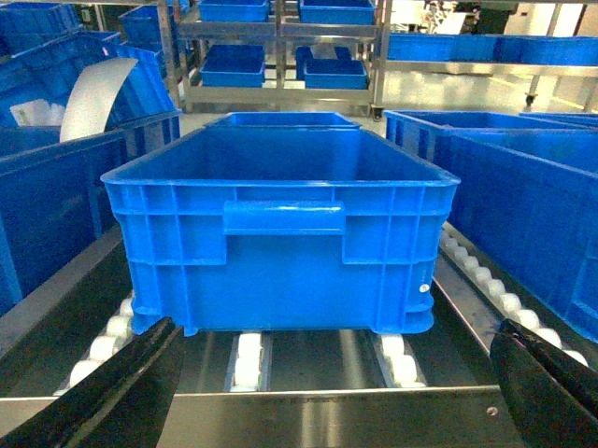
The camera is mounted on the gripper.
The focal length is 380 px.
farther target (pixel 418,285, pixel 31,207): pixel 31,207
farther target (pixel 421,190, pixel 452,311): pixel 452,311
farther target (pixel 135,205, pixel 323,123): pixel 323,123
